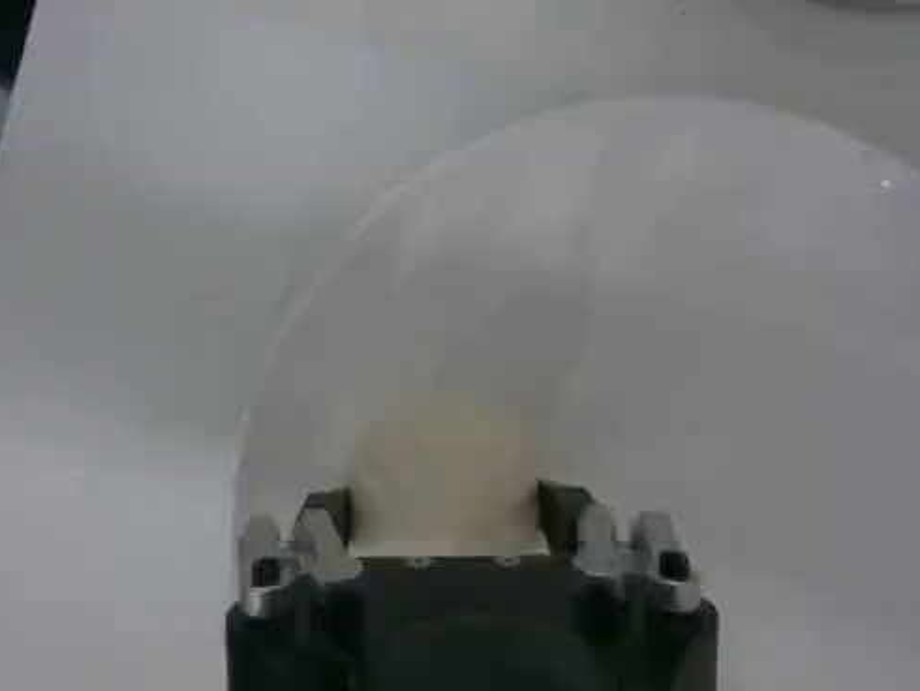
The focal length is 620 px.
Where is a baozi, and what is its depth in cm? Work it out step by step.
Pixel: (449, 464)
Opposite edges: (346, 478), (533, 471)
Span in pixels = √((533 - 346)² + (478 - 471)²) = 187 px
Actual span ≈ 6.2 cm
Depth = focal length × actual span / span in pixels = 620 × 6.2 / 187 = 20.6 cm
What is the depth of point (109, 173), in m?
0.257
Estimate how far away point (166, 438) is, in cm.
24.8
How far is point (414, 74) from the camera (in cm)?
25.3
